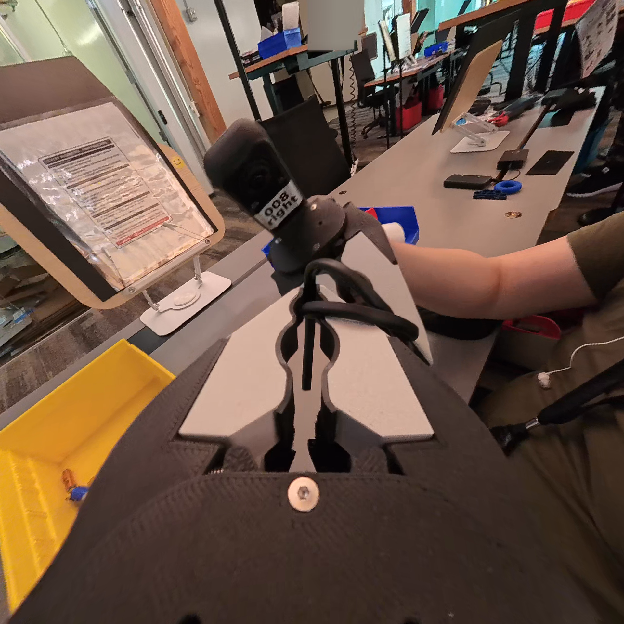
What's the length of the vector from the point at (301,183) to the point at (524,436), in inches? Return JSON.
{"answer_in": 46.1}
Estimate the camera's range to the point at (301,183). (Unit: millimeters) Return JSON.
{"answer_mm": 1173}
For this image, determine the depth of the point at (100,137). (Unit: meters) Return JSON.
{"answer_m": 0.500}
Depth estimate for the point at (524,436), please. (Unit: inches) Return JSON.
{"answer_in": 11.6}
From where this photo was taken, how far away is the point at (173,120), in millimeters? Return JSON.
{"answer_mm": 3569}
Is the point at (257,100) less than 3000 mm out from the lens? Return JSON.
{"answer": false}
